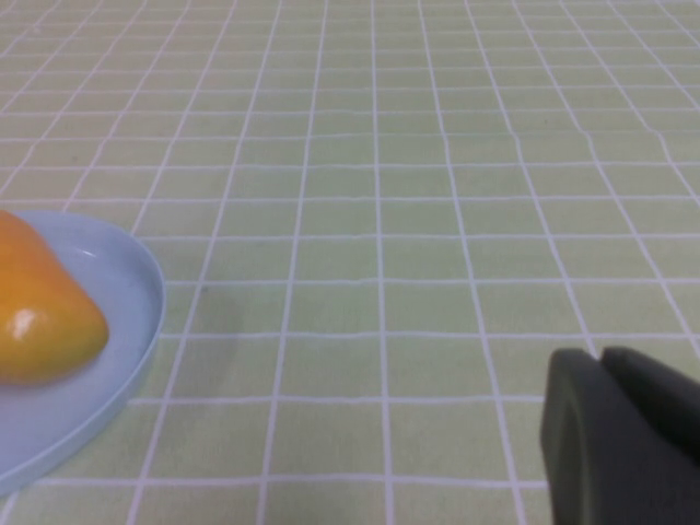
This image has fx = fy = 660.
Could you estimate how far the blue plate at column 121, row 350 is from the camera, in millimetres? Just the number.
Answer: 307
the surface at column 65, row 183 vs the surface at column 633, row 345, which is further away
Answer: surface at column 65, row 183
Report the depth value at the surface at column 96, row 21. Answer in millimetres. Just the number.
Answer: 631
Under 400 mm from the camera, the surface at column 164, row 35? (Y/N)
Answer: N.
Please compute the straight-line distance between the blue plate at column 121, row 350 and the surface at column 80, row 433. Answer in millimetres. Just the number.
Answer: 46
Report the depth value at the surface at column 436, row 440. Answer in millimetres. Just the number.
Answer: 275
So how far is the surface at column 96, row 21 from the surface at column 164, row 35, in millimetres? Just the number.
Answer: 81
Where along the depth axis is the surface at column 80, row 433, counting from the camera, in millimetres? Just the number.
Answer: 273
